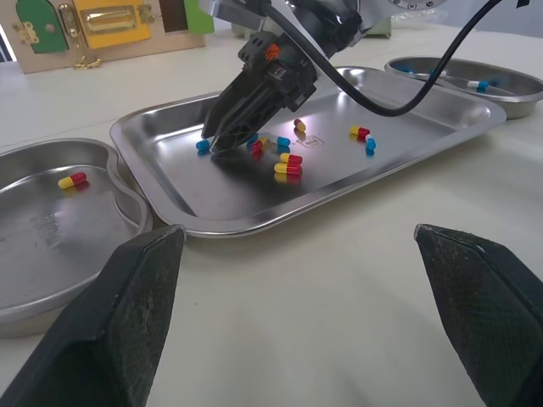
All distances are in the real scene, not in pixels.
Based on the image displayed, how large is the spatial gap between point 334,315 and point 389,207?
9.0 centimetres

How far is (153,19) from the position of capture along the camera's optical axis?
59.8 centimetres

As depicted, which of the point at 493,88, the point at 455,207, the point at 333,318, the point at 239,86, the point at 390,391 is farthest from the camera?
the point at 493,88

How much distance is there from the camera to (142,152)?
0.280m

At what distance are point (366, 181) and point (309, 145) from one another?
9.2 cm

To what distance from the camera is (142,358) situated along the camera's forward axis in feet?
0.225

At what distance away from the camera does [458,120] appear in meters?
0.306

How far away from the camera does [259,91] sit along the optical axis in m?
0.247

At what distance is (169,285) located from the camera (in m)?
0.088

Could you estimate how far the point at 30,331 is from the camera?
0.147 m

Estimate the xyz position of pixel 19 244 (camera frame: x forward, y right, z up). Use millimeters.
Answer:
(203, -157, -27)

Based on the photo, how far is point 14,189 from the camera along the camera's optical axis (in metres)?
0.250

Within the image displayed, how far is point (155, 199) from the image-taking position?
194mm

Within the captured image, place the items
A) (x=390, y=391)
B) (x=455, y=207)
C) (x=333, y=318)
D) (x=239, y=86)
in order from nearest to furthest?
(x=390, y=391), (x=333, y=318), (x=455, y=207), (x=239, y=86)

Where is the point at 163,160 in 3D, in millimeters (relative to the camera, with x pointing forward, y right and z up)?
(275, -92, 34)

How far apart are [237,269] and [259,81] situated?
0.469 ft

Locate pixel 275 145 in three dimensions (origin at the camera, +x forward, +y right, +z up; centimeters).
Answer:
(29.2, 0.0, 4.9)

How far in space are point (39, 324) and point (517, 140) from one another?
0.355 meters

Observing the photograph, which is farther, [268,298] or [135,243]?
[268,298]

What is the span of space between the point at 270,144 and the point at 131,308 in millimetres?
241

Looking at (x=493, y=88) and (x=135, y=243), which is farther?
(x=493, y=88)

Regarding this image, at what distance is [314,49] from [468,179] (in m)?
0.139

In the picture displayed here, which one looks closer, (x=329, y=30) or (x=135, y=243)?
(x=135, y=243)
